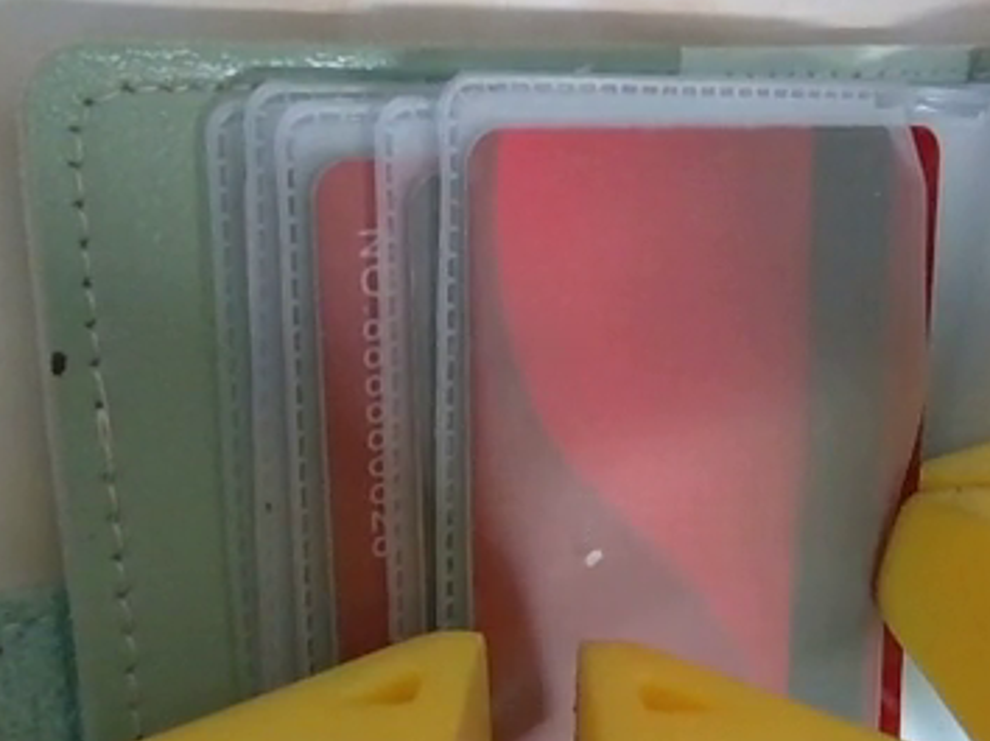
The left-right offset of the reddish credit card at pixel 683,336 with respect to the end effector is 1.3 centimetres to the right.
The estimated depth of the reddish credit card at pixel 683,336 from the camera is 9.9 centimetres.
On the wrist cam picture, the reddish credit card at pixel 683,336 is away from where the fingers aim, vertically, by 2.5 centimetres up.
